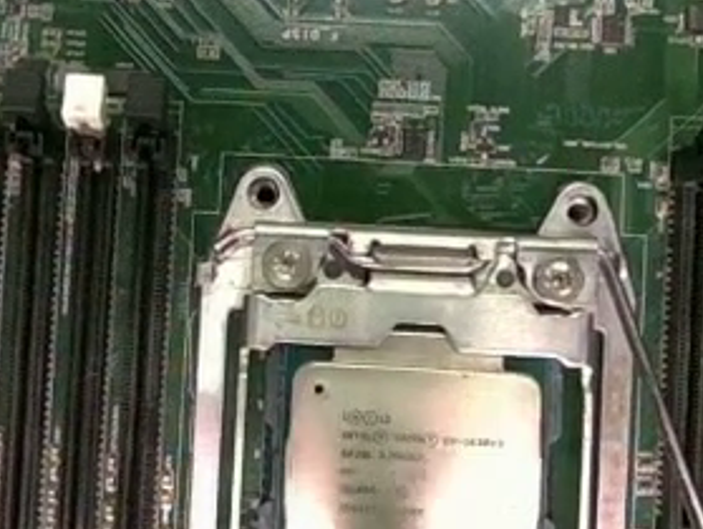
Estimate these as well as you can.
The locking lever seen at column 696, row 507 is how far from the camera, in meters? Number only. 0.177
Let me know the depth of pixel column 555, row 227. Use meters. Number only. 0.178
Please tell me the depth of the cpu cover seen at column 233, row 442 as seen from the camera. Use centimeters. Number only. 17.4
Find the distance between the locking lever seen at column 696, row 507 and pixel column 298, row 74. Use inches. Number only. 4.0
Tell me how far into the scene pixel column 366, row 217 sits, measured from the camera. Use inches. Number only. 7.0
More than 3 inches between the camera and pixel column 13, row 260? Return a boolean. true
